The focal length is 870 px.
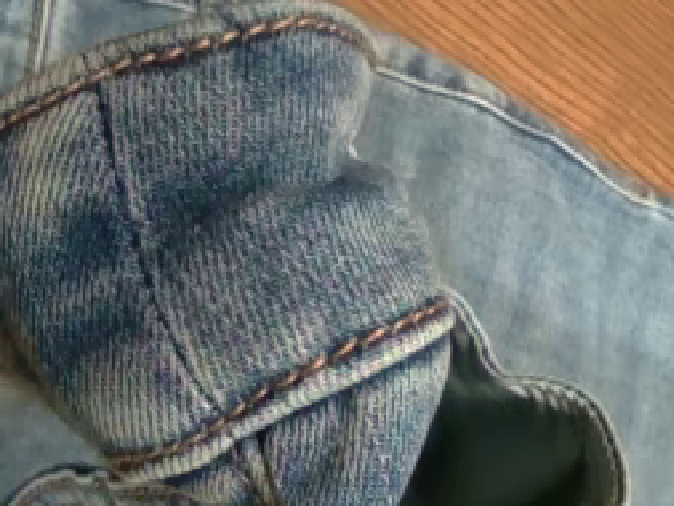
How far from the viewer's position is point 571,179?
29.7 cm

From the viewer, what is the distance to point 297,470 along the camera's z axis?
3.29 inches

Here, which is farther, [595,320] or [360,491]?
[595,320]

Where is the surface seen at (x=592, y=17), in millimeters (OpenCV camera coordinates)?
(91, -84, 307)

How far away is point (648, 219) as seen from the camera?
30.7cm

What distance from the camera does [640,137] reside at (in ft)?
1.020

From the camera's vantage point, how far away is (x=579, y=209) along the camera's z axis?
0.977ft

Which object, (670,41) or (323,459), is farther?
(670,41)

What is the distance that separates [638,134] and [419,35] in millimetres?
90

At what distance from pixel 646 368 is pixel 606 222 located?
5.2 cm

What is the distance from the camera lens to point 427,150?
0.280 metres

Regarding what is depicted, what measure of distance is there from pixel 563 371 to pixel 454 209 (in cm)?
6.6

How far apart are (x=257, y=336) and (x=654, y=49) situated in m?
0.272

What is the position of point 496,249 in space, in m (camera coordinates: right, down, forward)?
(0.052, -0.001, 0.286)

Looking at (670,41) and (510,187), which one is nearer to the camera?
(510,187)

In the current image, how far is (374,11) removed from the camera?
10.94 inches

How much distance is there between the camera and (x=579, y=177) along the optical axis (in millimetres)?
299
